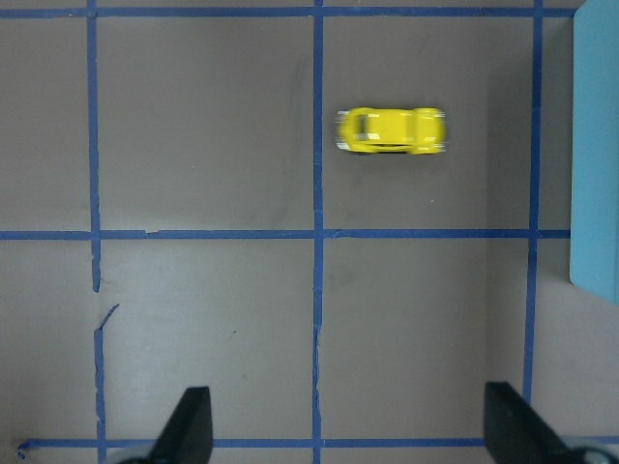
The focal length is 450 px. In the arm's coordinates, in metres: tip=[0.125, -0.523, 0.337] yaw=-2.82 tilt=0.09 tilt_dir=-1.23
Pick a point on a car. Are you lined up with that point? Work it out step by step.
Car: pixel (368, 130)
Spot straight below the gripper: (324, 282)
Offset right in the picture ≈ 0.049 m
Offset up in the picture ≈ 0.162 m
Picture right, in the arm's axes = (cos(yaw), sin(yaw)) = (cos(-2.82), sin(-2.82)) = (-0.949, -0.316)
Picture up, in the arm's axes = (-sin(yaw), cos(yaw)) = (0.316, -0.949)
Move = offset right × picture right + offset up × picture up = 0.049 × (-0.949, -0.316) + 0.162 × (0.316, -0.949) = (0.005, -0.169) m
Goal = tip + move = (0.125, -0.523) + (0.005, -0.169) = (0.130, -0.692) m
Length of the move = √(0.005² + (-0.169)²) = 0.169 m
Lined up (within 0.02 m)? 0.169 ≥ 0.02, so no
